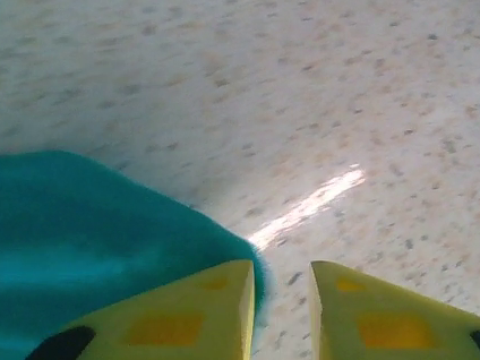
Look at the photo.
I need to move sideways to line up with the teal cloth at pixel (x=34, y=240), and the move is 6.4 centimeters to the left.
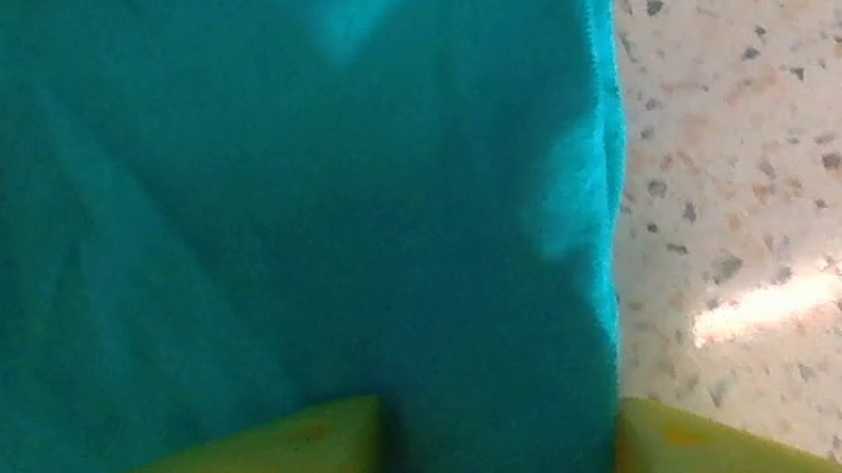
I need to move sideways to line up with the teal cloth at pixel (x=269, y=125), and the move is 2.7 centimeters to the left.
